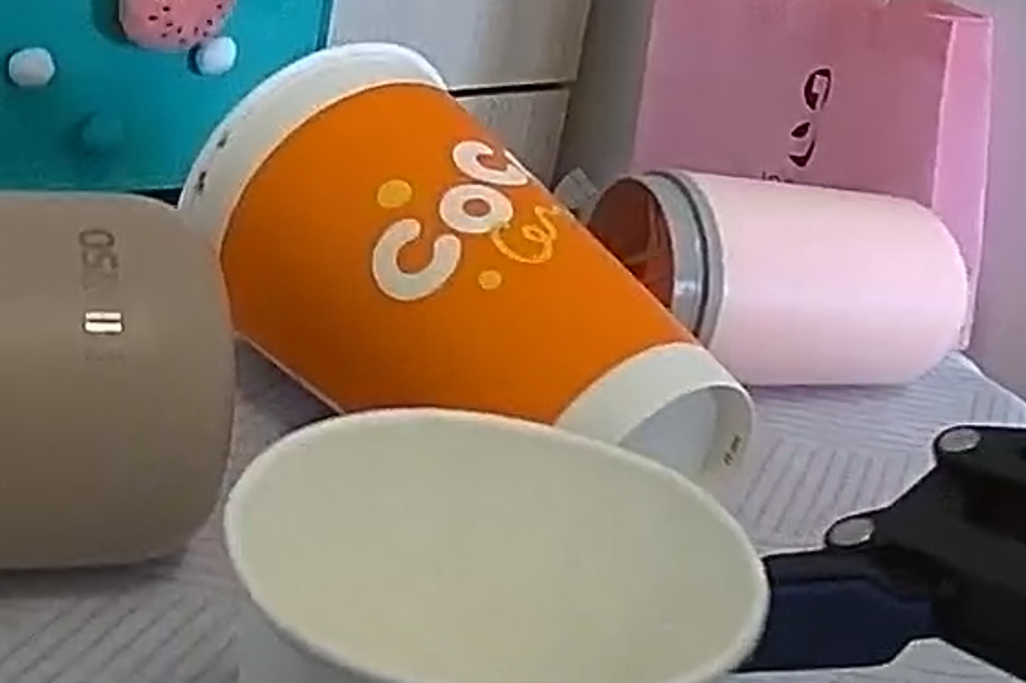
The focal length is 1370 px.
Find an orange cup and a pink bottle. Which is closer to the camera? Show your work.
Orange cup: at (391, 248), depth ≈ 30.2 cm
Pink bottle: at (788, 281), depth ≈ 37.7 cm
Depths: 30.2 < 37.7
Closer to the camera: orange cup
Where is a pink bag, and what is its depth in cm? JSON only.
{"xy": [797, 74], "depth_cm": 101.6}
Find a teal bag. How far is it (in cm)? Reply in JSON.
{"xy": [65, 15], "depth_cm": 76.5}
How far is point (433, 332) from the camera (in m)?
0.293
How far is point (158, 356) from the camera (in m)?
0.247
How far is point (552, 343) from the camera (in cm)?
28.1
